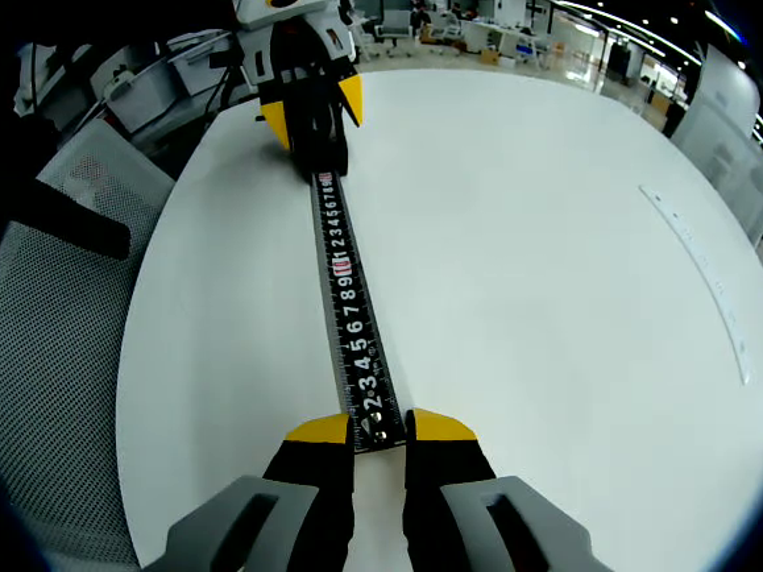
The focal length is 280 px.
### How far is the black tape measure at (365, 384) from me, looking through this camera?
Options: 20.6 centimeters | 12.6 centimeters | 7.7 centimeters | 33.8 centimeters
12.6 centimeters

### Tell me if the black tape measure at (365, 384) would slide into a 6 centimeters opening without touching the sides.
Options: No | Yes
Yes

